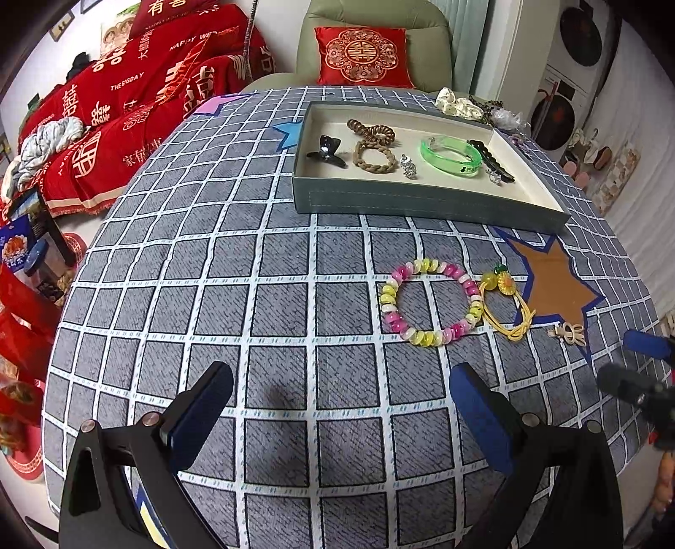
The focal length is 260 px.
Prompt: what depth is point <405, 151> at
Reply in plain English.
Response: It's 26.9 cm away.

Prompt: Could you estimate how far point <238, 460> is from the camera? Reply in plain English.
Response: It's about 10.7 cm away.

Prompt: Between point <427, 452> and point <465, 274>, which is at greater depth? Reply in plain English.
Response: Farther: point <465, 274>

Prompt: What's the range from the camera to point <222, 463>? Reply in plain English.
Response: About 10.5 cm from the camera.

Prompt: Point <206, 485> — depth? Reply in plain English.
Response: 9.6 cm, roughly.

